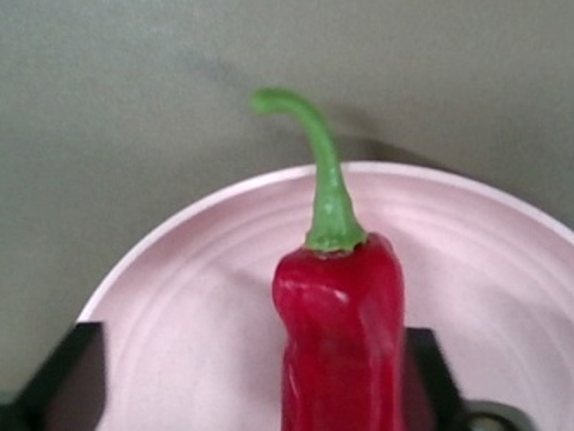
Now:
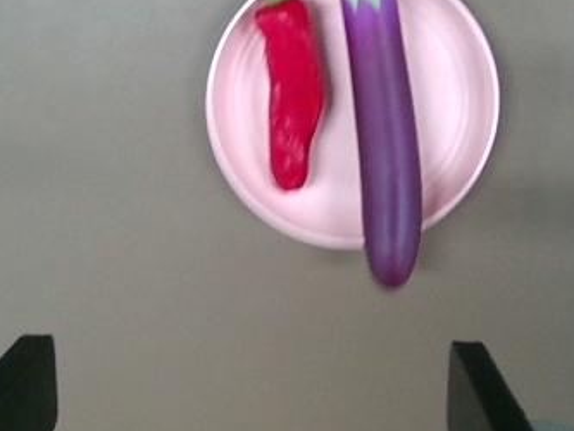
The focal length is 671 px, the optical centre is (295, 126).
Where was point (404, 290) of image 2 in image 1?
out of view
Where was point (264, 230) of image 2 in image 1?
out of view
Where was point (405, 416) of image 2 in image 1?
out of view
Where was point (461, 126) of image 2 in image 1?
out of view
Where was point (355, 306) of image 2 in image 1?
out of view
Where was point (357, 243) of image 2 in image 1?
out of view
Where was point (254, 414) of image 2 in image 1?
out of view
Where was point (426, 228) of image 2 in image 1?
out of view
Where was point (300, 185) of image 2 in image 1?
out of view
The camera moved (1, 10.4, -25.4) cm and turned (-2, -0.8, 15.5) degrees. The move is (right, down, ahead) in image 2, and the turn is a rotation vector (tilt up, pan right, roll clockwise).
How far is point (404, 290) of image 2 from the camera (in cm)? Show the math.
Match in image 1: out of view, so can't triangulate
Depth by eye ≈ 49.6 cm
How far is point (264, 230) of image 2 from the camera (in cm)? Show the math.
Match in image 1: out of view, so can't triangulate
Depth by eye ≈ 49.9 cm
